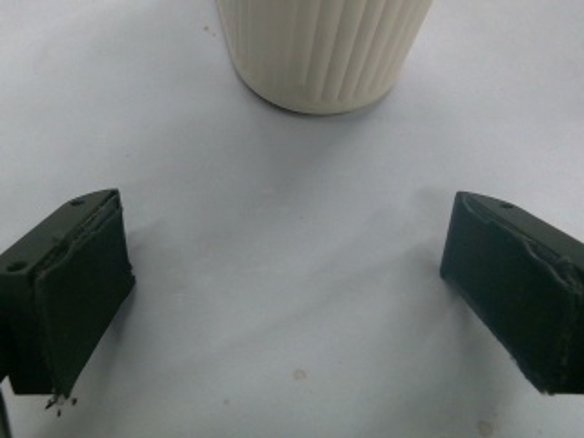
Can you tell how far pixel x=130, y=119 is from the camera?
0.12 m, roughly.
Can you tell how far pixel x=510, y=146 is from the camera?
0.13 m, roughly.
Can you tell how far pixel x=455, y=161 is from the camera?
0.12 m, roughly.
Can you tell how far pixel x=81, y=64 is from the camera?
0.13 m, roughly.
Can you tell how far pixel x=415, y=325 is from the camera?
0.10 m, roughly.
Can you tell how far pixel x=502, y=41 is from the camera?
0.14 m, roughly.
